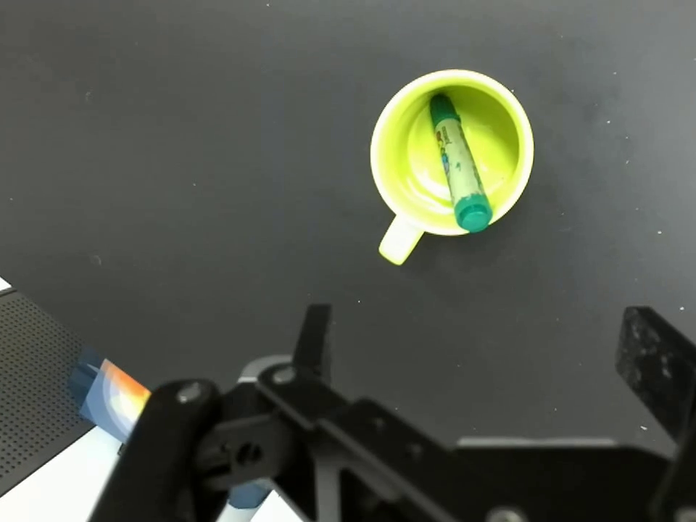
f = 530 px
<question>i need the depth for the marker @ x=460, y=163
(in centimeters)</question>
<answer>29.1</answer>
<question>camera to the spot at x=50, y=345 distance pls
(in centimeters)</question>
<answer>96.5</answer>
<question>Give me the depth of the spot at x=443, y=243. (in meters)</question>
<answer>0.390</answer>
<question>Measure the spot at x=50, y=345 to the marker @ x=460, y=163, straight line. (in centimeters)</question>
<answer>91.3</answer>
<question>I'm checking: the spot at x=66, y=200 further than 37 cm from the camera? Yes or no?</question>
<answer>Yes</answer>
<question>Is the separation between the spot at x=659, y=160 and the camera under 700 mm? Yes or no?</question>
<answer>Yes</answer>
